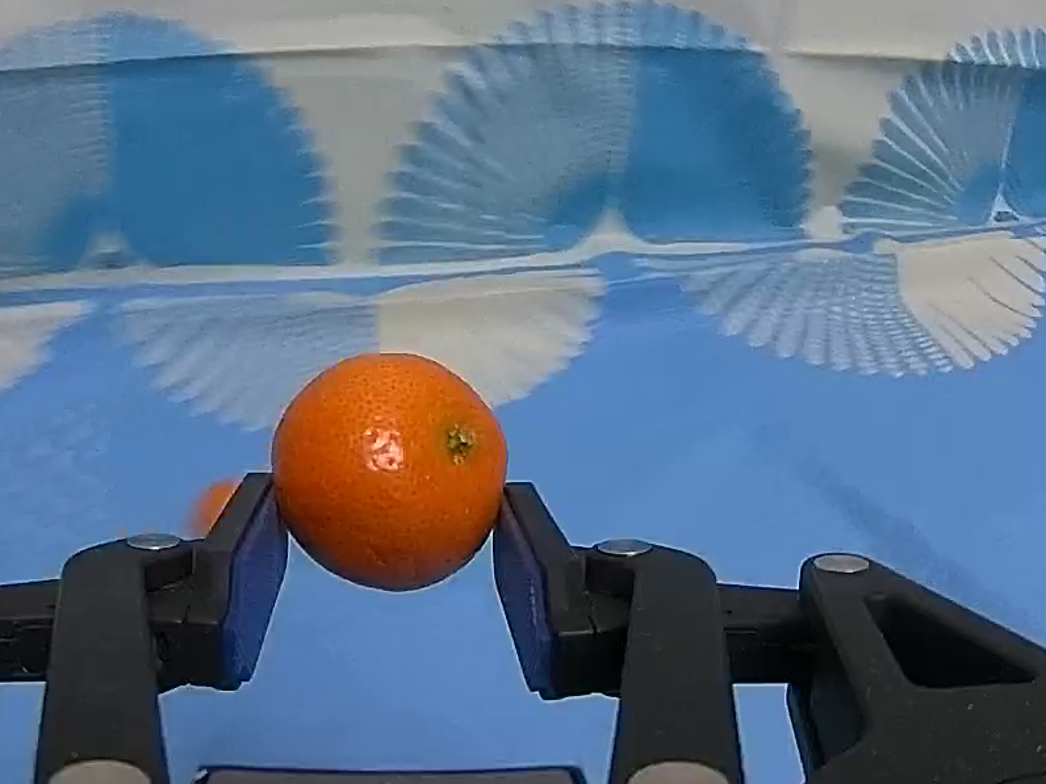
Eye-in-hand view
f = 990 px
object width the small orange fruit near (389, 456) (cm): 3.4
